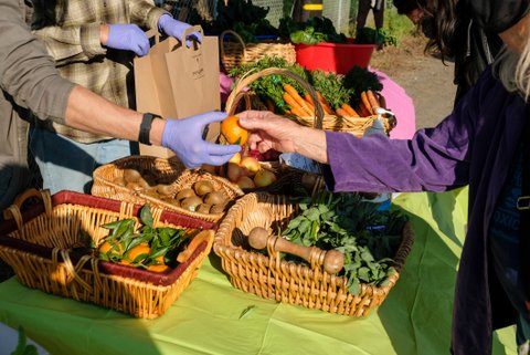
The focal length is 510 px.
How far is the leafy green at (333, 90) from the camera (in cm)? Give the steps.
Edge pixels: (318, 70), (348, 103)
True size ≈ 30.0 cm
Size in the image = sqrt((348 - 318)^2 + (103 - 70)^2) = 45 px
Depth = focal length * true size / size in the image = 510 * 30.0 / 45 = 340.0 cm
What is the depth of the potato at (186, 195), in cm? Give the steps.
Edge pixels: (174, 197), (194, 190)
True size ≈ 9.2 cm
Size in the image = sqrt((194 - 174)^2 + (197 - 190)^2) = 21 px
Depth = focal length * true size / size in the image = 510 * 9.2 / 21 = 223.4 cm
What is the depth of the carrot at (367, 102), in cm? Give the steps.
Edge pixels: (361, 93), (370, 115)
True size ≈ 15.4 cm
Size in the image = sqrt((370 - 361)^2 + (115 - 93)^2) = 24 px
Depth = focal length * true size / size in the image = 510 * 15.4 / 24 = 327.2 cm
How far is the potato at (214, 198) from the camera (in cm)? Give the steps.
Edge pixels: (203, 200), (225, 197)
True size ≈ 9.8 cm
Size in the image = sqrt((225 - 203)^2 + (200 - 197)^2) = 22 px
Depth = focal length * true size / size in the image = 510 * 9.8 / 22 = 227.2 cm
